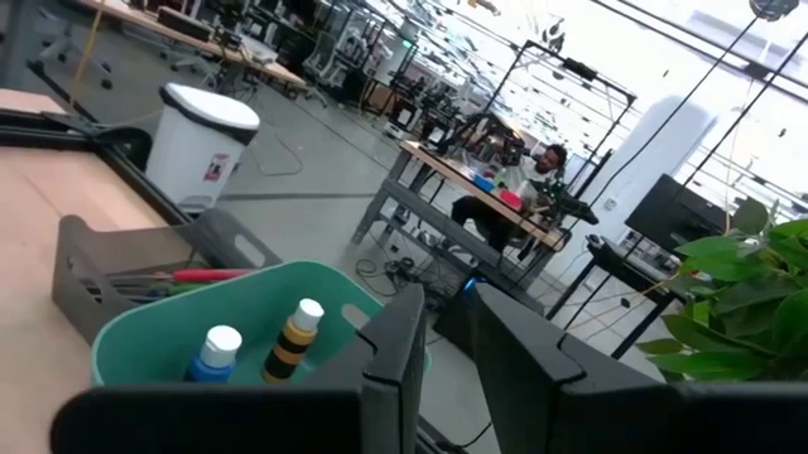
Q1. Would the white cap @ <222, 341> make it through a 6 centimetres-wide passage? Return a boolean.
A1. true

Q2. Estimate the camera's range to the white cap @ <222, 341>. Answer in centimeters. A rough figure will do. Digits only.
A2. 32

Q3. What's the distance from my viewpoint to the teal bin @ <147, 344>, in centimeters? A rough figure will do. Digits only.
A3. 30

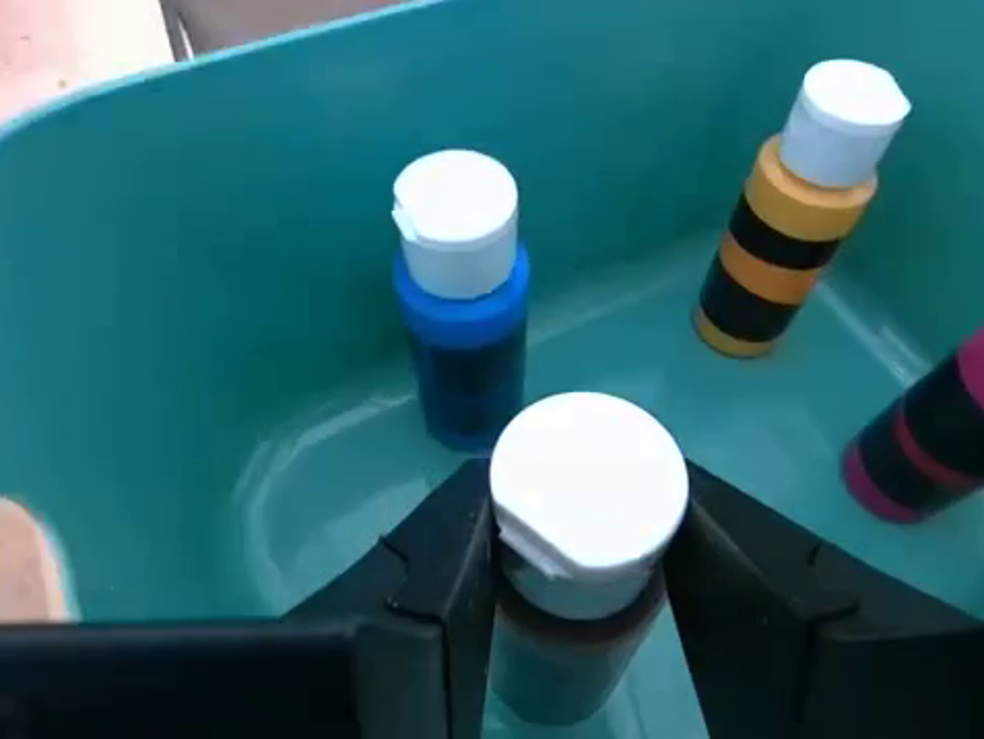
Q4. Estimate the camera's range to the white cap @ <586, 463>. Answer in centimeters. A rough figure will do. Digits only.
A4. 9

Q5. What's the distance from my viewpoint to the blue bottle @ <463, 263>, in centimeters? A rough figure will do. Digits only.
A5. 14

